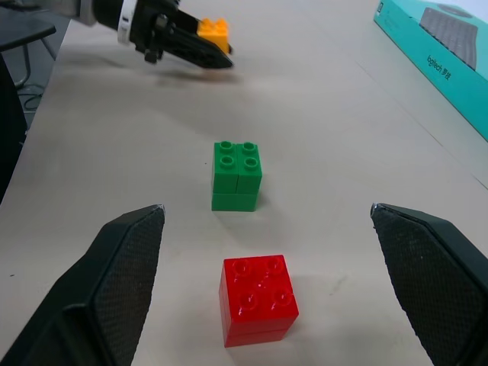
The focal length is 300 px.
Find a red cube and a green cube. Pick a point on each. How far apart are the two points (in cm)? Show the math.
Red cube: pixel (258, 303), depth ≈ 13.3 cm
Green cube: pixel (248, 152), depth ≈ 20.0 cm
Offset in the image plane ≈ 7.3 cm
Depth offset = 20.0 − 13.3 = 6.7 cm
Straight-line distance = √(offset in the image plane² + depth offset²) = √(7.3² + 6.7²) = 9.9 cm
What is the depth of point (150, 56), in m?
0.297
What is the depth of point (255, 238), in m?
0.196
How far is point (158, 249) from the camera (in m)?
0.095
